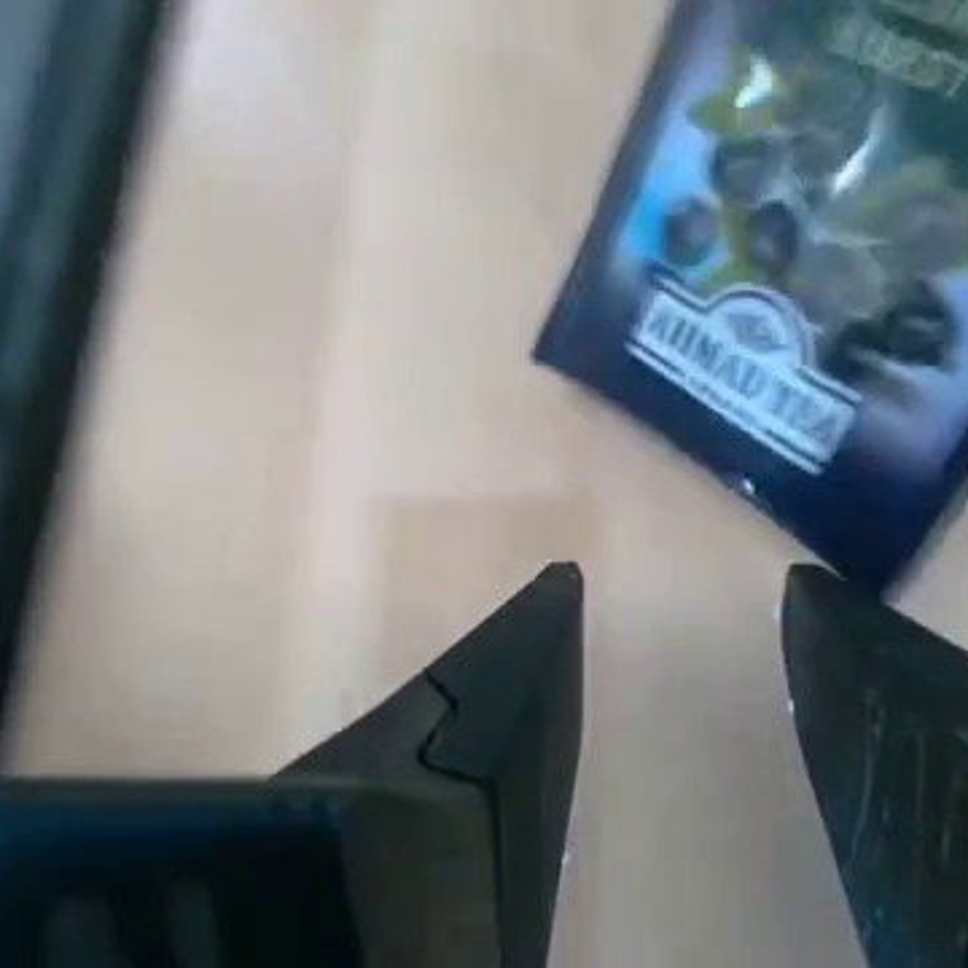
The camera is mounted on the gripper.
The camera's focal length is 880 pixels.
Query: Which way is the dark sachet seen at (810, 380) from the hand, and how far along each of the hand's axes?
Result: The move is 14 mm to the right, 30 mm up and 7 mm forward.
